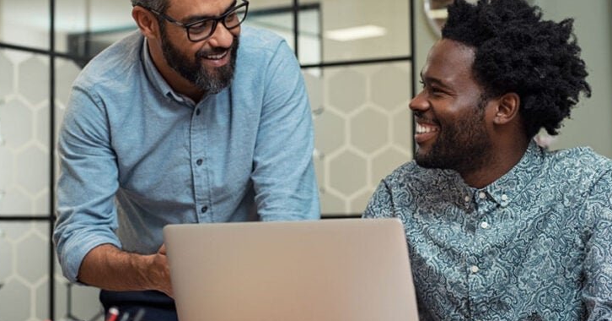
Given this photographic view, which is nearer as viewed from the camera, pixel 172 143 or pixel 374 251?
pixel 374 251

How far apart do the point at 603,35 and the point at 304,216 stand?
2.69m

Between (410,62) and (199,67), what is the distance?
2.99 metres

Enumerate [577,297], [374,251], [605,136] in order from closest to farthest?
[374,251]
[577,297]
[605,136]

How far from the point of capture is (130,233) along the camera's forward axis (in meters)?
2.32

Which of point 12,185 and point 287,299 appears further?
point 12,185

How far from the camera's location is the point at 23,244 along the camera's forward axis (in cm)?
467

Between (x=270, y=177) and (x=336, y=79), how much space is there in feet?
10.1

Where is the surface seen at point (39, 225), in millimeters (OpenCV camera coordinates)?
(-1217, 298, 4754)

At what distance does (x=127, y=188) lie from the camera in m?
2.23

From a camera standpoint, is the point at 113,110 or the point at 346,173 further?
the point at 346,173

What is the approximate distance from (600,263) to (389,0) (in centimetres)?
353

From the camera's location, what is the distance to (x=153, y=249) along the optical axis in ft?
7.38

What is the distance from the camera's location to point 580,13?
14.7ft

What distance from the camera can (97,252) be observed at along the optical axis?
6.47 ft

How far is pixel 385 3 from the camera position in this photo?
5.04 metres

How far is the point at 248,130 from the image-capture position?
2.16 metres

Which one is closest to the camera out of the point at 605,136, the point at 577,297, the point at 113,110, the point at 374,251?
the point at 374,251

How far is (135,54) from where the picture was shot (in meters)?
2.23

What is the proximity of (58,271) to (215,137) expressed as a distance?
2870mm

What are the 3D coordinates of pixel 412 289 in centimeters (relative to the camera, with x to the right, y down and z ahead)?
(13, 15, 123)

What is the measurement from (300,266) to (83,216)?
3.05ft

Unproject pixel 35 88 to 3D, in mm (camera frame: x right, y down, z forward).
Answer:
(-1230, -328, 4733)
